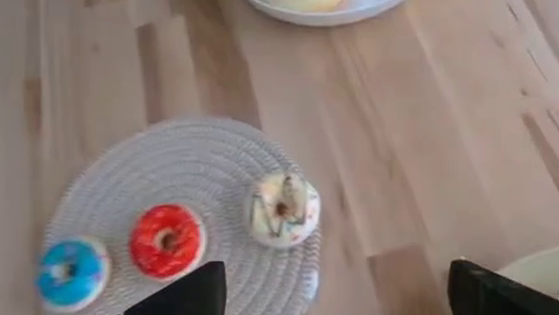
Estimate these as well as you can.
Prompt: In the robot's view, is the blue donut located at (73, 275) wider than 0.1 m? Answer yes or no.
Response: No

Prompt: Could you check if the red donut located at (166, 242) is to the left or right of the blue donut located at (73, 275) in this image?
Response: Right

